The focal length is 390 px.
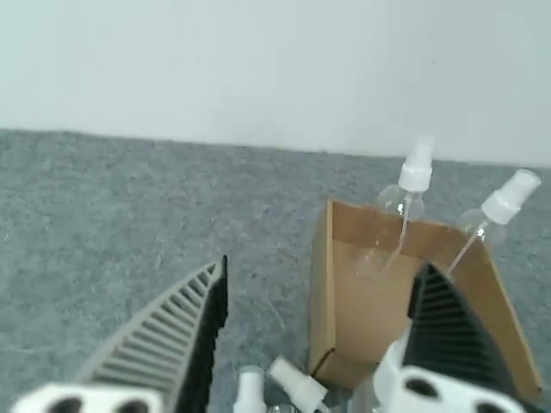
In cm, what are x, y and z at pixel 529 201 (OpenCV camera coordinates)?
(33.6, -0.8, 51.5)

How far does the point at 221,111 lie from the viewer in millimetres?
459

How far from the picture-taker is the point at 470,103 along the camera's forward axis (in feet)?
1.663

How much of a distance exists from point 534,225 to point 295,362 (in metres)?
0.364

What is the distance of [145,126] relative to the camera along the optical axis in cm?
45.7

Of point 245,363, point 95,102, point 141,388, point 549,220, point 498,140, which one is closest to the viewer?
point 141,388

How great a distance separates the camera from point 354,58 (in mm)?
439

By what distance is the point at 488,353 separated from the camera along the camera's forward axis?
8.7 centimetres

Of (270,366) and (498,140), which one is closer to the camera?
(270,366)

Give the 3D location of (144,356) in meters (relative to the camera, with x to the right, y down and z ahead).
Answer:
(-0.028, 0.032, 0.084)

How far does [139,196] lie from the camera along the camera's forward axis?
1.293 feet

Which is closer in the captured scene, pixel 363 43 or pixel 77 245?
pixel 77 245

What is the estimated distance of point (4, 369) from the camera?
25.7cm

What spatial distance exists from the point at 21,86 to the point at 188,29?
0.184 m

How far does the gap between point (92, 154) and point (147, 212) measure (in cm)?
11.0

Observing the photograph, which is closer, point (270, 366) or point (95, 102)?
point (270, 366)

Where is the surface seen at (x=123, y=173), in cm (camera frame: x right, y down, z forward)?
(-16.1, -3.7, 41.6)

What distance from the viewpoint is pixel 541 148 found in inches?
22.83

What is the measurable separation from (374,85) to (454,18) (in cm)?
10.5

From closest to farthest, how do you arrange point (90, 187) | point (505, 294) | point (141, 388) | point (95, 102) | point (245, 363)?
point (141, 388) < point (245, 363) < point (505, 294) < point (90, 187) < point (95, 102)

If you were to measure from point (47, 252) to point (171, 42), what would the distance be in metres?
0.233

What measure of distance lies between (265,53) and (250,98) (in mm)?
55

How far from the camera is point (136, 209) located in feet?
1.249
